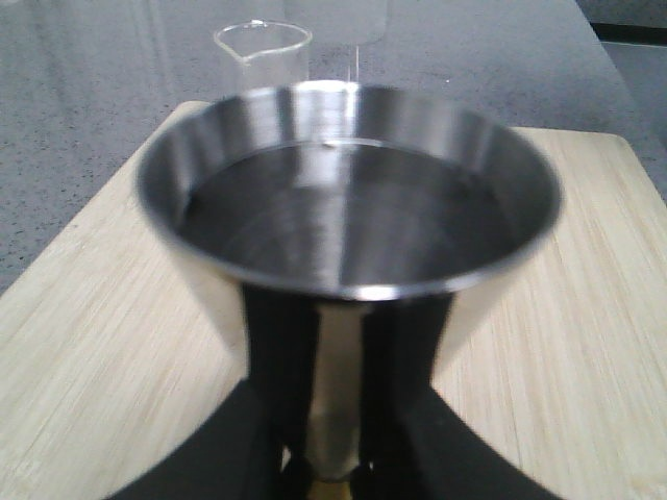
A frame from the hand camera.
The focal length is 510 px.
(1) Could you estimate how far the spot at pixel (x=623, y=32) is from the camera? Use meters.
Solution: ~0.689 meters
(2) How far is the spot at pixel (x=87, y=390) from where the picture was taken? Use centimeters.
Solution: ~16.8 centimeters
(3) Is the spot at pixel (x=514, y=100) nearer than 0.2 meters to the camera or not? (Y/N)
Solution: N
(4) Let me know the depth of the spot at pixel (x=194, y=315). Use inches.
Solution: ~7.7 inches
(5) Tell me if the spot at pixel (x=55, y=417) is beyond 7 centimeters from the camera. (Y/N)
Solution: Y
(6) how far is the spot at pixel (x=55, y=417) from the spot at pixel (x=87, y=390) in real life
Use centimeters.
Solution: ~1.1 centimeters
